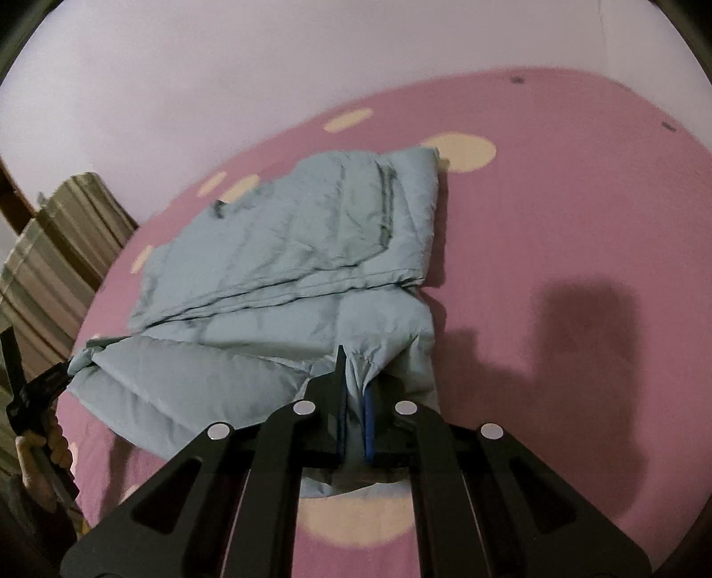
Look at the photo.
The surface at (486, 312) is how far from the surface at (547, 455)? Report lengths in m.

approx. 0.108 m

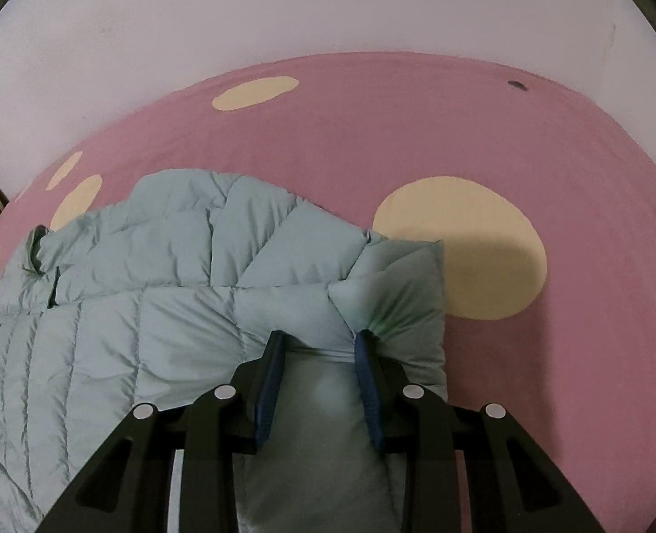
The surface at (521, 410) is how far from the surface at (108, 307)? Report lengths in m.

approx. 0.229 m

